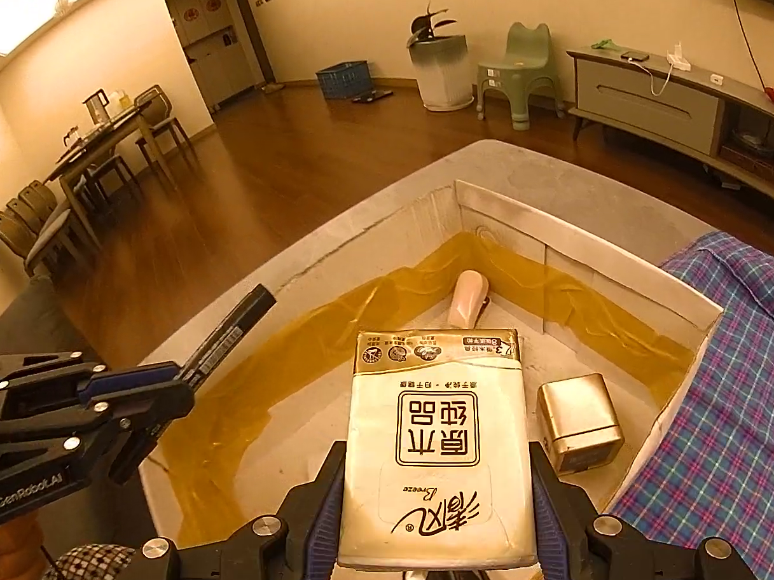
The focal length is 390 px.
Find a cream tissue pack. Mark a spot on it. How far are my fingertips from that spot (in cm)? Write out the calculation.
Where the fingertips would meet: pixel (439, 457), depth ~ 12.9 cm
Cream tissue pack: pixel (437, 473), depth ~ 10.1 cm
Forward = object depth - fingertip depth = 10.1 - 12.9 = -2.8 cm
Right of the fingertips ~ -0.1 cm
Down from the fingertips ~ -0.3 cm
Distance = sqrt(forward**2 + right**2 + down**2) = sqrt((-2.8)**2 + (-0.1)**2 + (-0.3)**2) = 2.8 cm
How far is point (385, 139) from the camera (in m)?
1.833
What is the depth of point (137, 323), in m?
1.290
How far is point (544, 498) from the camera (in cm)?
8.9
